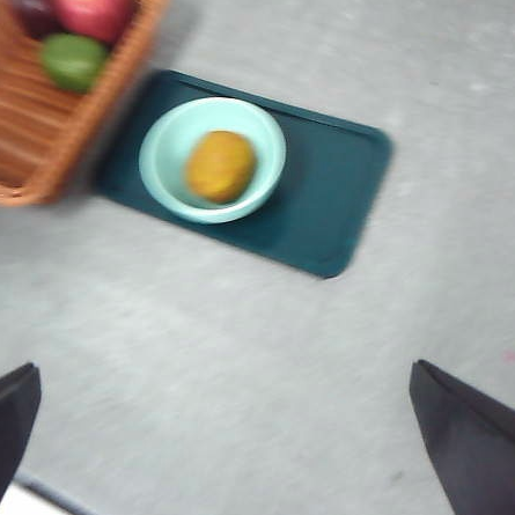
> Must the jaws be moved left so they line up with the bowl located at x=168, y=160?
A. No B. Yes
B
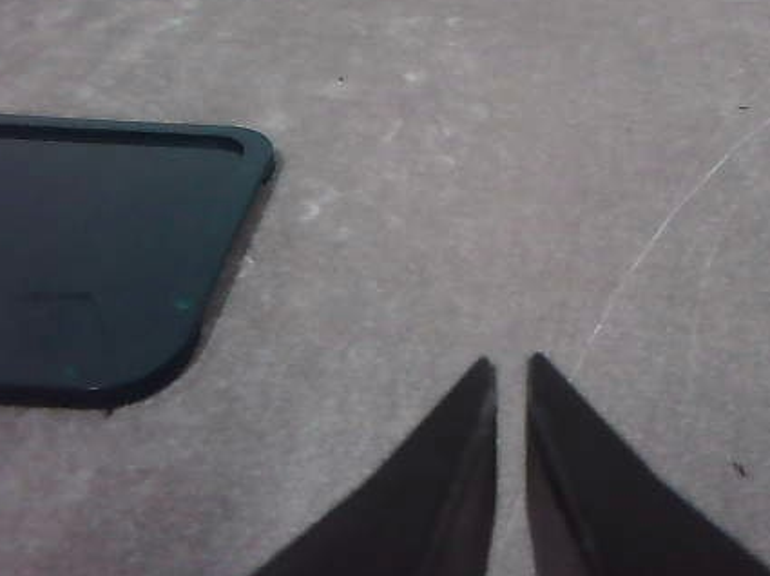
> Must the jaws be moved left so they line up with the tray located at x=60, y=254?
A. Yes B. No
A
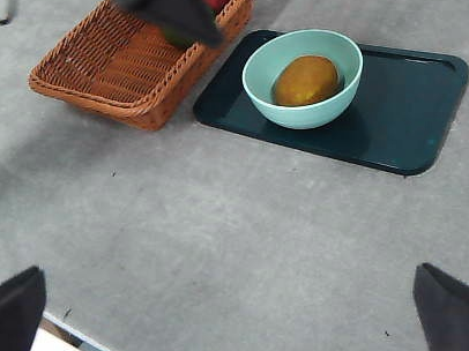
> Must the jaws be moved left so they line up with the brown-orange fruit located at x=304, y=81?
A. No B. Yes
A
